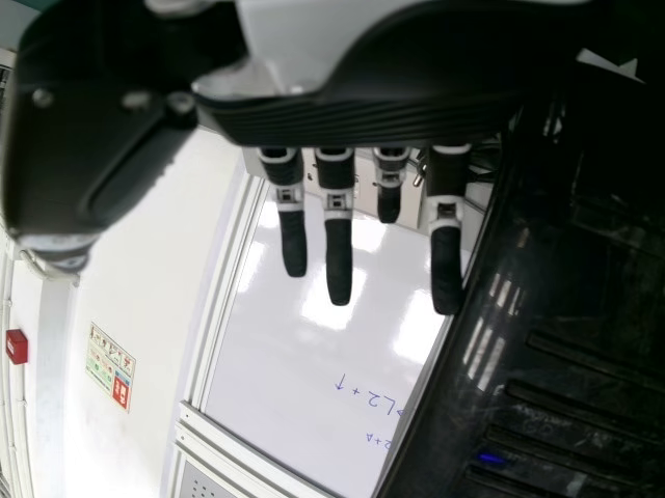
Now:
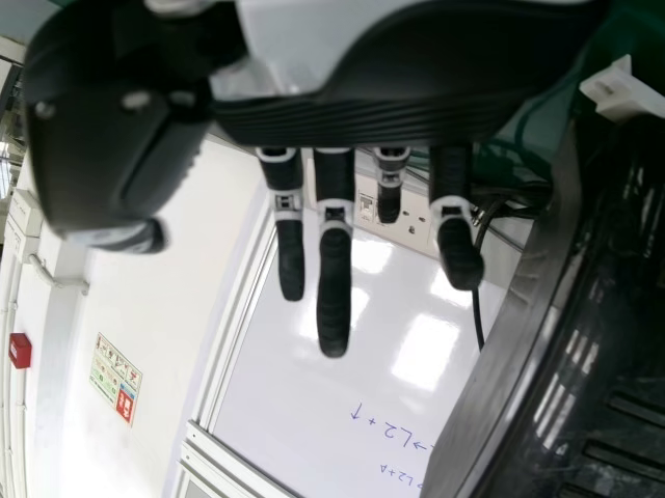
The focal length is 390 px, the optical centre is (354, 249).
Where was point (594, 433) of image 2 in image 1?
[516, 372]
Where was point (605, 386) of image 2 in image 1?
[522, 324]
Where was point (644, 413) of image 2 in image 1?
[567, 353]
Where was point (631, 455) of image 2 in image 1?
[558, 397]
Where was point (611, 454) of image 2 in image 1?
[536, 395]
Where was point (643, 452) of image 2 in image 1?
[571, 394]
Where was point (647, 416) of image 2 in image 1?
[571, 356]
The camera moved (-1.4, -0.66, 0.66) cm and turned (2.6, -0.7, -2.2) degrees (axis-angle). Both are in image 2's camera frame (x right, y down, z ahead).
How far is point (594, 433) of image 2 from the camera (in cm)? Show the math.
In image 1: (516, 372)
Lens distortion: too large to triangulate
Depth ≈ 5.9 cm
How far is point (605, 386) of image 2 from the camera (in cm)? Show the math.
In image 1: (522, 324)
Lens distortion: too large to triangulate
Depth ≈ 6.0 cm
